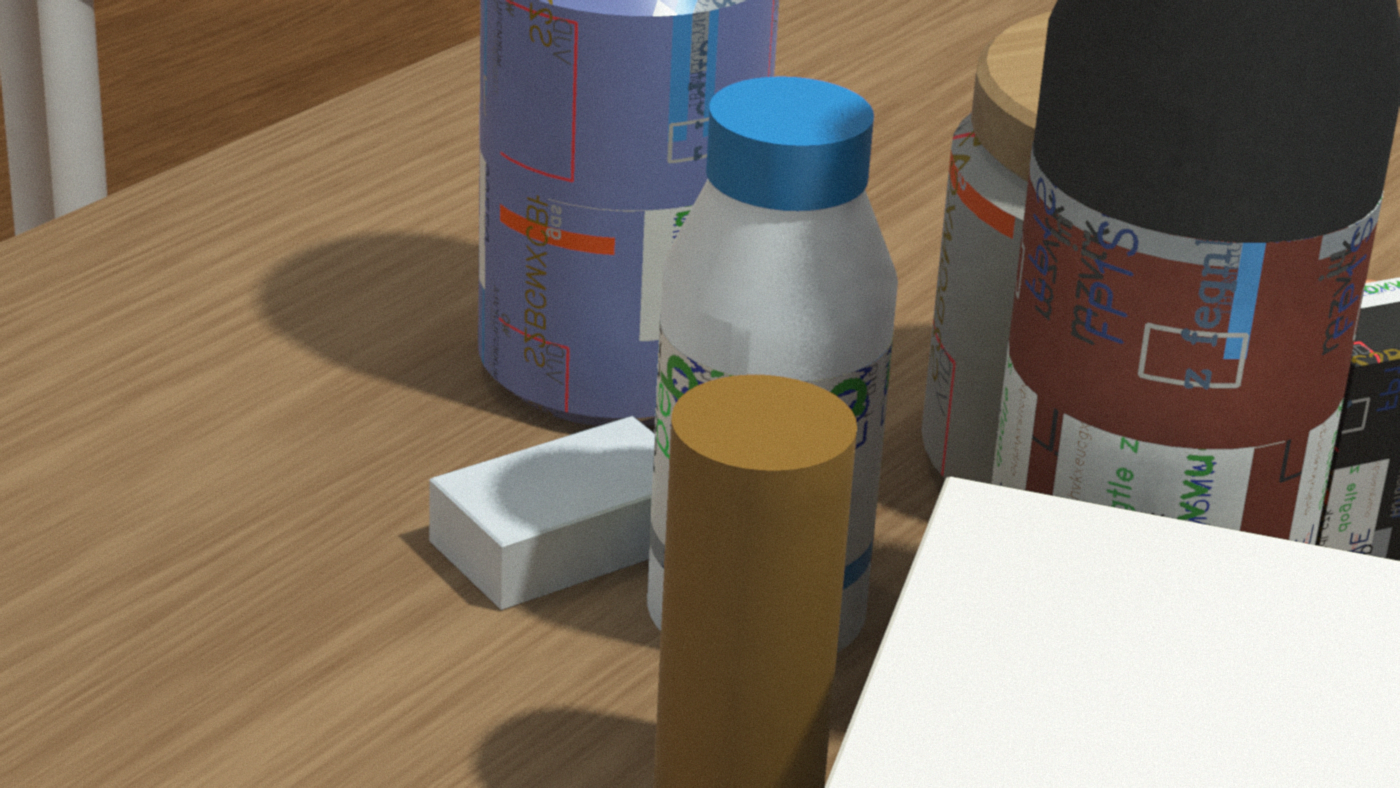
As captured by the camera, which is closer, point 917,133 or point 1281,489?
point 1281,489

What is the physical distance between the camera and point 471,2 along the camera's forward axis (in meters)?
2.507

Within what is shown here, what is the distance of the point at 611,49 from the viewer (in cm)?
54.9

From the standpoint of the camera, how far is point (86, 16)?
1376 mm

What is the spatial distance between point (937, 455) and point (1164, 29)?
16.8 cm

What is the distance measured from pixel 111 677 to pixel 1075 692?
201mm

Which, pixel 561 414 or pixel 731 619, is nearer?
pixel 731 619

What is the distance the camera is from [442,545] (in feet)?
1.814

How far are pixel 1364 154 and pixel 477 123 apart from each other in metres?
0.343

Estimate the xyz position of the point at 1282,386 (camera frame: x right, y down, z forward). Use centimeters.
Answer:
(9.9, -0.1, 45.5)

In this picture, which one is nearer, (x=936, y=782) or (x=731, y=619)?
(x=936, y=782)

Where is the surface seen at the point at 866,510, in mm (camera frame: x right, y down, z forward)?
(32, 23, 520)

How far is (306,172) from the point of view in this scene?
2.313ft

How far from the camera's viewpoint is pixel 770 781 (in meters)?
0.472

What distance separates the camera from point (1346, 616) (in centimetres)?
42.6

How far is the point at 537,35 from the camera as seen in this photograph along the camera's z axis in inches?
21.80

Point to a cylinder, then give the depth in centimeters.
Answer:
[752, 583], 45.0 centimeters

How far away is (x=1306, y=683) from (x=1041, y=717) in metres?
0.043
